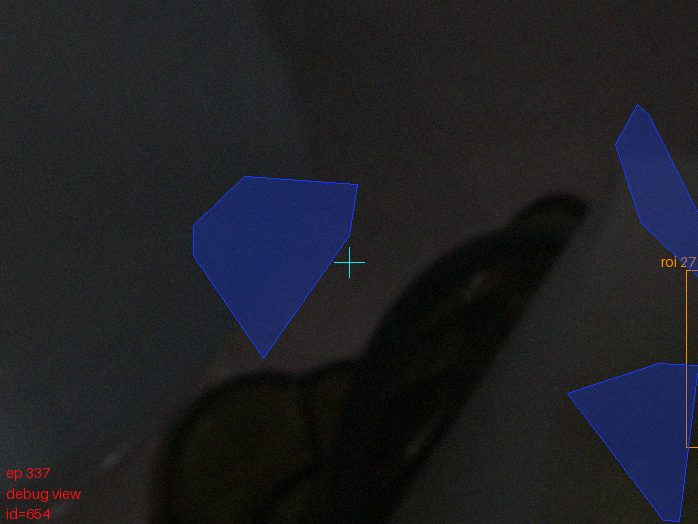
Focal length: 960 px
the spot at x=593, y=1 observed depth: 51.5 cm
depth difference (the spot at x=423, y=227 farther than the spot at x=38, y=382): 27.7 cm
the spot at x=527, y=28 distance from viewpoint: 47.3 cm
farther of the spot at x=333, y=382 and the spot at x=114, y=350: the spot at x=333, y=382
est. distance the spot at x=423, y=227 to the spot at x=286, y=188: 26.6 cm
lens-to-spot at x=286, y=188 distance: 13.4 cm
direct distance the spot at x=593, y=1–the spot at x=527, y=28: 6.5 cm
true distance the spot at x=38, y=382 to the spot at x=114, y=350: 1.0 cm
